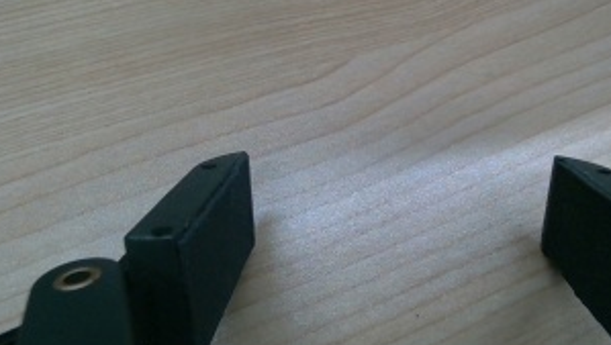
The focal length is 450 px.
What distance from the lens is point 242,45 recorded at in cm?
13.9

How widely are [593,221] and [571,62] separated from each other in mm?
77

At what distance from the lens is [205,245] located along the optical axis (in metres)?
0.07

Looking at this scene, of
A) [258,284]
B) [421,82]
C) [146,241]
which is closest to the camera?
[146,241]

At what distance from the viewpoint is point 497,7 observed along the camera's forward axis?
13.8 cm

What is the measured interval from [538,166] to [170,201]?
92mm

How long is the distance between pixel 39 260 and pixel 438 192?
0.324 ft

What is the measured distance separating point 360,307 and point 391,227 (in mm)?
21

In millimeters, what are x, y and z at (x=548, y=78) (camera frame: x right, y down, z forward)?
(73, -28, 124)

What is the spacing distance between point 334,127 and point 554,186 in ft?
0.20

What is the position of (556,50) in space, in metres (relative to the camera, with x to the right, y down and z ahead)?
(0.078, -0.038, 0.129)

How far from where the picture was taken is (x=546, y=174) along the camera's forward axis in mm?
112

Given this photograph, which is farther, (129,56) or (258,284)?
(129,56)

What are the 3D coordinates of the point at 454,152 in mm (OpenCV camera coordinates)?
(41, -6, 117)

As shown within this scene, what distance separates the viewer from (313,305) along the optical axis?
103 mm

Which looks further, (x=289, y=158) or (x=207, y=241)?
(x=289, y=158)

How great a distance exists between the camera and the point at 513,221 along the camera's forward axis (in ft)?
0.35

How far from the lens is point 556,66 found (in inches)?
4.96

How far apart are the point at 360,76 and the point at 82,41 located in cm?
8.7

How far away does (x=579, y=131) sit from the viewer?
0.12m

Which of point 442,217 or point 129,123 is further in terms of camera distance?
point 129,123

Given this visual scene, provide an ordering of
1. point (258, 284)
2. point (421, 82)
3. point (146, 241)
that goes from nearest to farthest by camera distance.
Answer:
point (146, 241), point (258, 284), point (421, 82)

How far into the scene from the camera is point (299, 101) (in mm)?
128
